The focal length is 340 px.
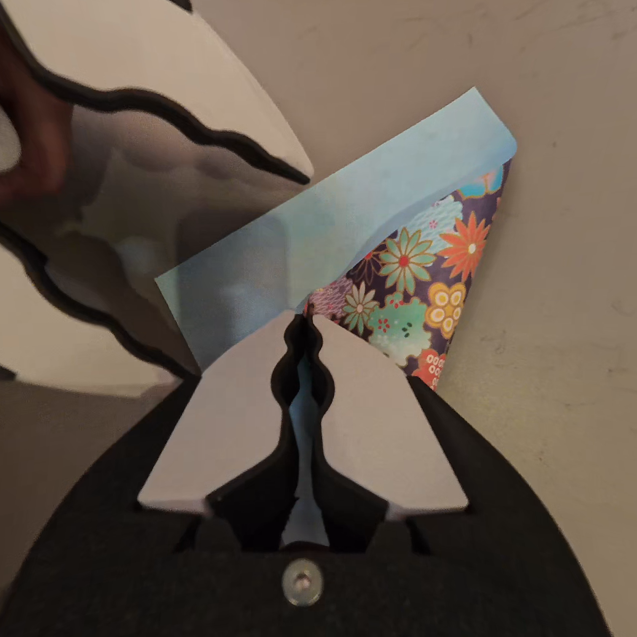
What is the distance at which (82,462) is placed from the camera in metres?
0.156

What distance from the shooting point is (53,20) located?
8.0 centimetres

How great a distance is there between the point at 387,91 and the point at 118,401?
18.0 centimetres

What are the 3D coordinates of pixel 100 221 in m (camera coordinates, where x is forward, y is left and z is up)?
(0.162, 0.104, 0.044)

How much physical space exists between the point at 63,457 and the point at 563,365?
227mm

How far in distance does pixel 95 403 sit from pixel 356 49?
0.639 feet

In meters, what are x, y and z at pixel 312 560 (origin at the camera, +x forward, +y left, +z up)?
(0.048, 0.001, -0.037)

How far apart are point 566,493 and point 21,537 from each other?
0.825 feet

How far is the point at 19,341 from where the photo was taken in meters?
0.088

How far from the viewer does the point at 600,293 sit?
13.3cm

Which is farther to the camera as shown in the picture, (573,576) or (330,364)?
(330,364)

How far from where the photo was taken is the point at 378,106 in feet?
0.487

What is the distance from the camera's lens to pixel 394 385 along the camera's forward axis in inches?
3.57

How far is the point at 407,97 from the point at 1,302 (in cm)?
15.6

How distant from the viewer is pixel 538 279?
136mm

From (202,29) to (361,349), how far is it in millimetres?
96

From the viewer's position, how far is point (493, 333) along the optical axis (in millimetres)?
137

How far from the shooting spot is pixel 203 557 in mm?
48

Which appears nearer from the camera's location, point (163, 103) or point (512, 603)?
point (512, 603)

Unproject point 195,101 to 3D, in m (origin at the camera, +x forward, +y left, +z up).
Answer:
(0.099, 0.034, 0.059)
